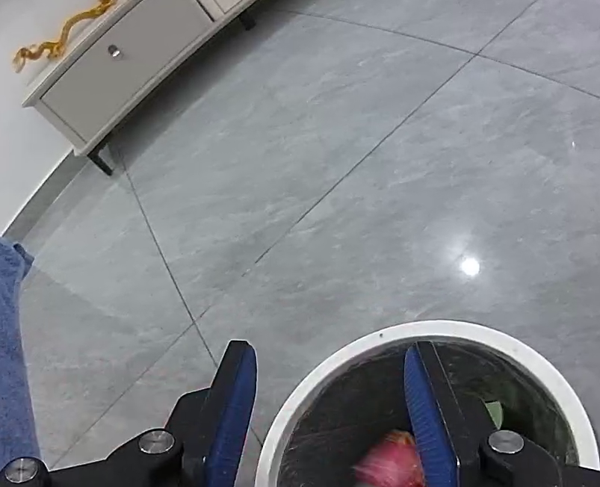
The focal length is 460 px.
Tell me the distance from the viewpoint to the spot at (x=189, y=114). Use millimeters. Looks like 1373 millimetres.
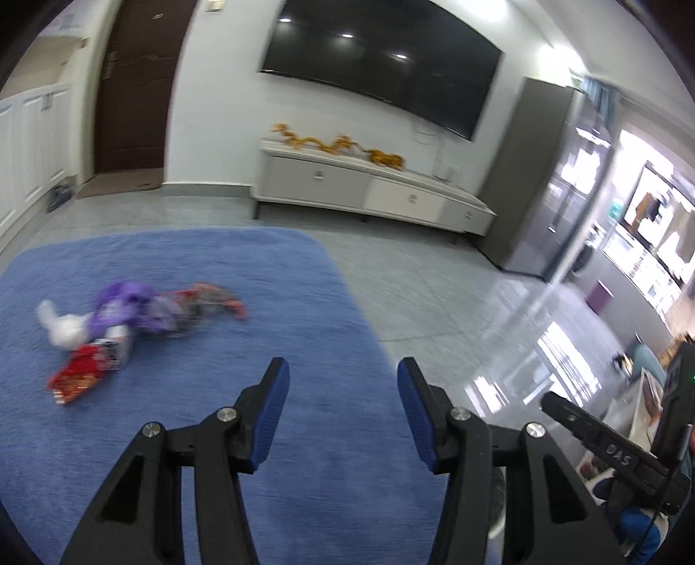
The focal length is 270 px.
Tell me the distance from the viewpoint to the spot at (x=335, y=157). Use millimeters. Looks like 1332 millimetres.
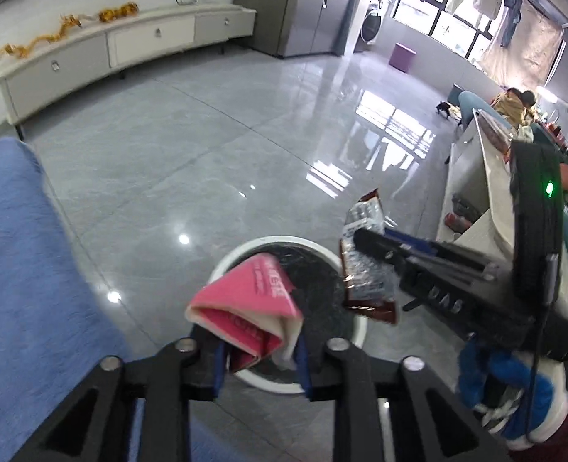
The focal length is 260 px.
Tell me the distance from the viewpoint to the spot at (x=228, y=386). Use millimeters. Looks like 476 millimetres.
